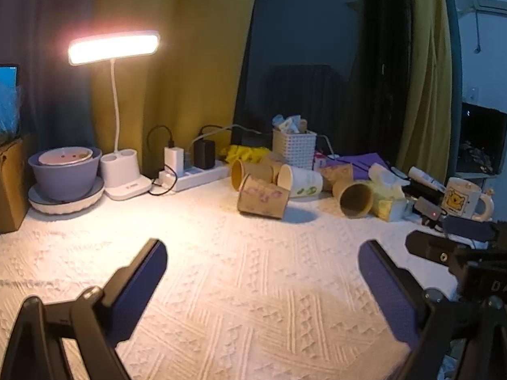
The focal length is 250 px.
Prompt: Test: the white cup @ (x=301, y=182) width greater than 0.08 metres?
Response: no

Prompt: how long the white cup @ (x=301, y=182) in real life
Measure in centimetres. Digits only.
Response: 10.0

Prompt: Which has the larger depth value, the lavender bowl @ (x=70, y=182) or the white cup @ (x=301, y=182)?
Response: white cup

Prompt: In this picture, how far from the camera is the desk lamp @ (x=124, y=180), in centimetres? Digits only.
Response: 47.4

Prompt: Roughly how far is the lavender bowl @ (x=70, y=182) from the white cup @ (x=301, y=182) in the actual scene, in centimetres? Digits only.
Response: 45.4

